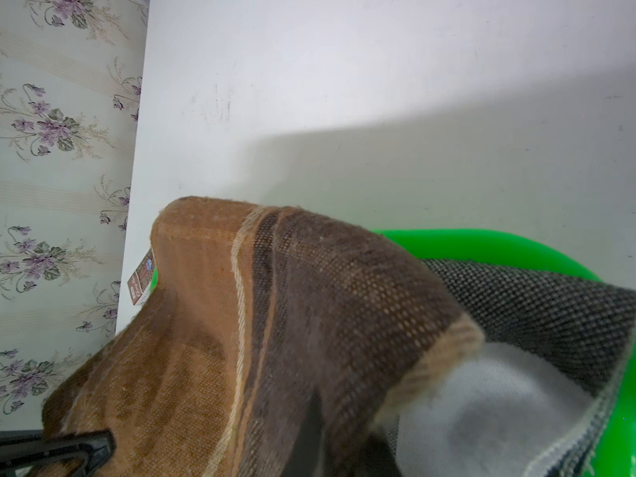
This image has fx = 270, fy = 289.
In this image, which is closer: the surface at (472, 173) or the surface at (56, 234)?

The surface at (472, 173)

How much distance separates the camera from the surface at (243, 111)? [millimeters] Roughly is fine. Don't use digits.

Three hundred sixty millimetres

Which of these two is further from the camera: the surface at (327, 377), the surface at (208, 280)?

The surface at (208, 280)

